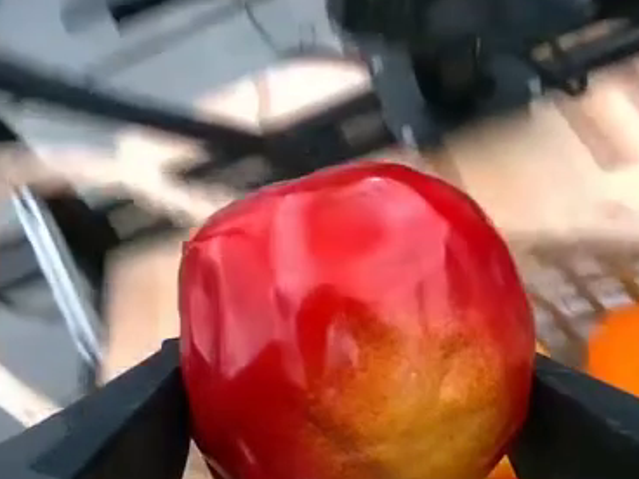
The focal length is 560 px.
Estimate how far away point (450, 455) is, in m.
0.082
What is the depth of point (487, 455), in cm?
8.5
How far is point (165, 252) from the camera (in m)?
0.525
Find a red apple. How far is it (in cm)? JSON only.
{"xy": [356, 349], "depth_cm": 7.8}
